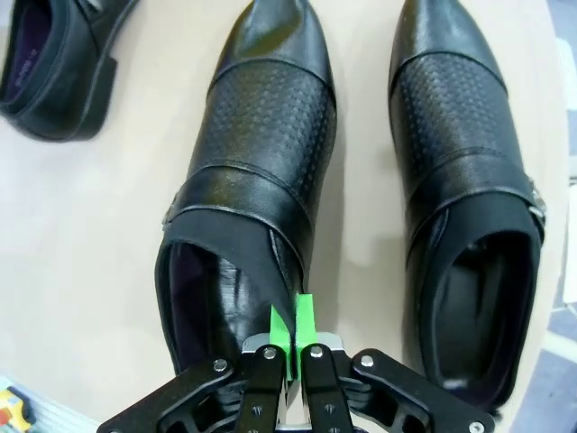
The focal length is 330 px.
Pixel (x=107, y=360) — depth? Give it in centimeters. Roughly is fine. Format: JSON
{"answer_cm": 27}
Is distance camera to pixel (x=323, y=394) smaller than 4 cm? Format: JSON
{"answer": false}
What is the Euclidean distance between pixel (x=323, y=394) and pixel (x=187, y=355)? Give it in centimeters. Roughly is fine. Format: JSON
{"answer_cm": 9}
Who is nearer to the camera, pixel (x=512, y=84) or pixel (x=187, y=355)? Format: JSON
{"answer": "pixel (x=187, y=355)"}
Quick one: depth of pixel (x=519, y=101)? Give it in centimeters. Roughly is fine. Format: JSON
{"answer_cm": 19}
How far off is pixel (x=406, y=113) from pixel (x=107, y=360)? Give it in centimeters. Roughly is fine. Format: JSON
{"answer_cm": 33}
Report the point-to-point distance between pixel (x=512, y=84) and pixel (x=397, y=69). Give it in centimeters. Roughly is fine. Format: JSON
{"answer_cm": 11}
Estimate the distance between the camera and pixel (x=406, y=113). Give it in centimeters. Roughly is fine. Format: JSON
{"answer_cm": 17}
